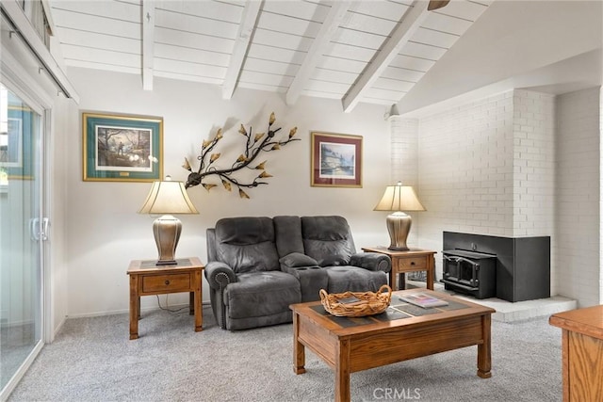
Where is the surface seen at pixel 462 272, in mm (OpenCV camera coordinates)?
(1799, 802, 4152)

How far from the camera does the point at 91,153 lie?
3664 mm

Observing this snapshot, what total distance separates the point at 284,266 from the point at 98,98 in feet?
8.21

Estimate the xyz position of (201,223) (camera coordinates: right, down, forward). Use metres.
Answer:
(-1.10, 0.25, 4.07)

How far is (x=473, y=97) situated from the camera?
4.06 meters

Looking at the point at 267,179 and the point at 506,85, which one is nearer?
the point at 506,85

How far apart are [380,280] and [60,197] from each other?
3.11 metres

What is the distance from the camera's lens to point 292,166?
448 cm

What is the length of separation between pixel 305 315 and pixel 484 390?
114 cm

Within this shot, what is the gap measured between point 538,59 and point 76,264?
183 inches

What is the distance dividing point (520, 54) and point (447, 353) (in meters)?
2.70

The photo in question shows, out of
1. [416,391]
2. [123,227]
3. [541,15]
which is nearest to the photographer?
[416,391]

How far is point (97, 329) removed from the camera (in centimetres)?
325

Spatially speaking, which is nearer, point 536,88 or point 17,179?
point 17,179

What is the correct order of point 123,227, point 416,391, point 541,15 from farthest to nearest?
point 123,227, point 541,15, point 416,391

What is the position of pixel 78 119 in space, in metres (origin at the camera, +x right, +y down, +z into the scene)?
(-2.18, -0.80, 3.62)

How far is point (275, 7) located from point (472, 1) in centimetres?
192

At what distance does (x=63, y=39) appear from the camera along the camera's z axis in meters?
3.32

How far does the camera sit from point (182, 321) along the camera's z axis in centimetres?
347

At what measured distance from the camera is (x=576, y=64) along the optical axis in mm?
3098

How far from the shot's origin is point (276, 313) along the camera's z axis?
3.26m

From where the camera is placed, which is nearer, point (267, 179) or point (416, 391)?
point (416, 391)

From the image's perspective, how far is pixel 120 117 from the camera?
12.3 feet
